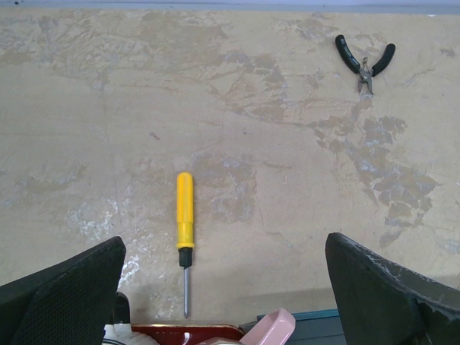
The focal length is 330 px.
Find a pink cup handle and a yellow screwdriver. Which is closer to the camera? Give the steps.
Pink cup handle: pixel (267, 337), depth ≈ 23.3 cm
Yellow screwdriver: pixel (184, 178), depth ≈ 35.0 cm
Comparison: 23.3 < 35.0
Closer to the camera: pink cup handle
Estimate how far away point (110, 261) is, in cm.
13.1
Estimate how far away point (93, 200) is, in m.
0.346
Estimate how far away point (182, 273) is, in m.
0.333
